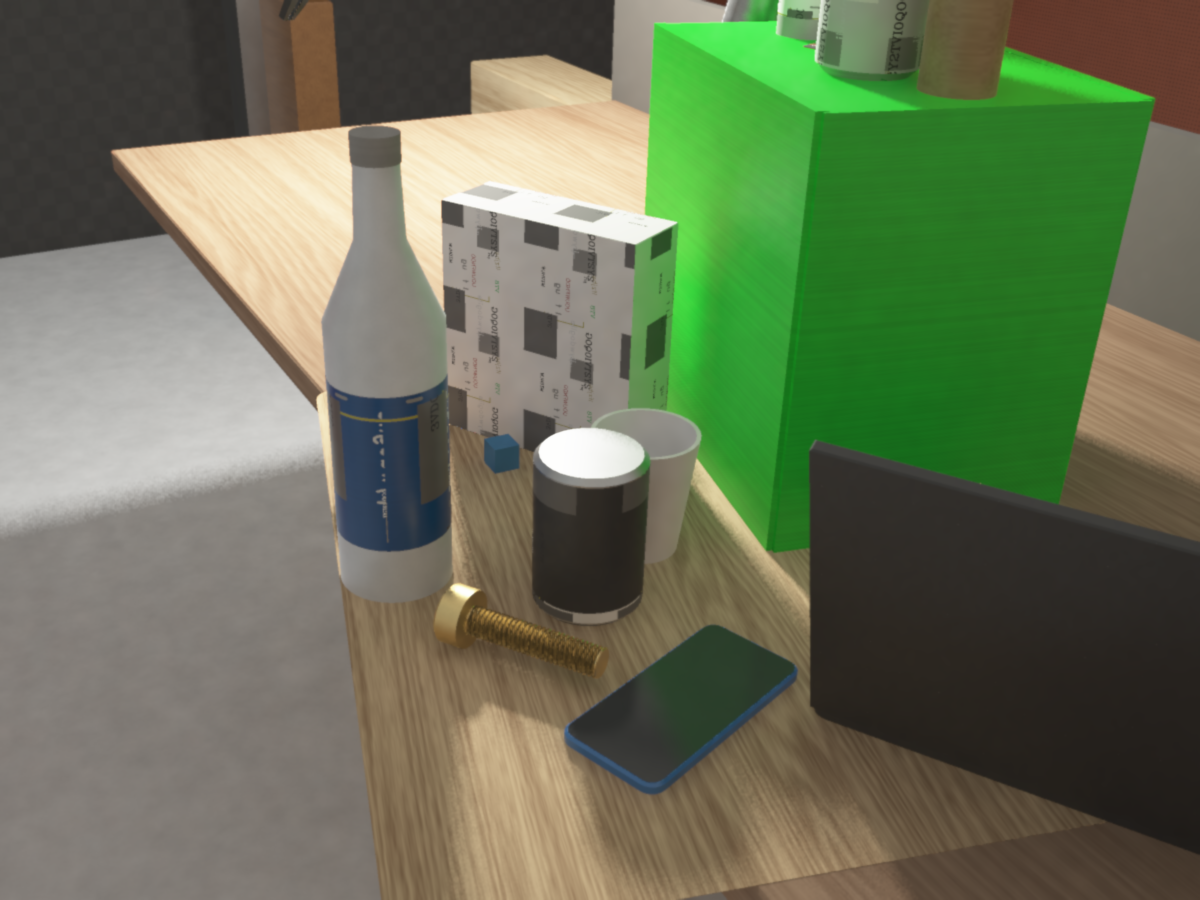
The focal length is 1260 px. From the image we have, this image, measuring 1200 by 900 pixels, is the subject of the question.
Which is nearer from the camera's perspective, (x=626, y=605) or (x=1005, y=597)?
(x=1005, y=597)

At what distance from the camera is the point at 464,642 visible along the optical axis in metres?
0.78

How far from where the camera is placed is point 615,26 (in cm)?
209.4

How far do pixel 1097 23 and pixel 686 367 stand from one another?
2674 mm

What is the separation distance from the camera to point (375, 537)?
805 millimetres

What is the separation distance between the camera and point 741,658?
775mm

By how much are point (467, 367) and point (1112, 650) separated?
1.901 ft

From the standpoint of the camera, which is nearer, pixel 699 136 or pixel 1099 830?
pixel 1099 830

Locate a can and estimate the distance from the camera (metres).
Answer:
(589, 525), 0.772 metres

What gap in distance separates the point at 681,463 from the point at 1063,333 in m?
0.29

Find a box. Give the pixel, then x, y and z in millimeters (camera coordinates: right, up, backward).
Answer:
[553, 311], at (-35, 105, -951)

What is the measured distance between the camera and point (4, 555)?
2.31 m

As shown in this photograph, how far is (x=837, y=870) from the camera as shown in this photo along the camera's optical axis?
637 mm

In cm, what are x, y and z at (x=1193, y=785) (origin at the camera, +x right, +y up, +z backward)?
(29.3, -16.6, -62.0)

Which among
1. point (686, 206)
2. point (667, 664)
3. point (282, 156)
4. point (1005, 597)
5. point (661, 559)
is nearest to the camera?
point (1005, 597)

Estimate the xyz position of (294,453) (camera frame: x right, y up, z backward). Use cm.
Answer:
(-65.3, -0.7, -268.7)

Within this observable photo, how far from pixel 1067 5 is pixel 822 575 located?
3.07 meters

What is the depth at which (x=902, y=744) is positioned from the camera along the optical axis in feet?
2.35

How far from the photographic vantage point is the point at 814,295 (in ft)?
2.65
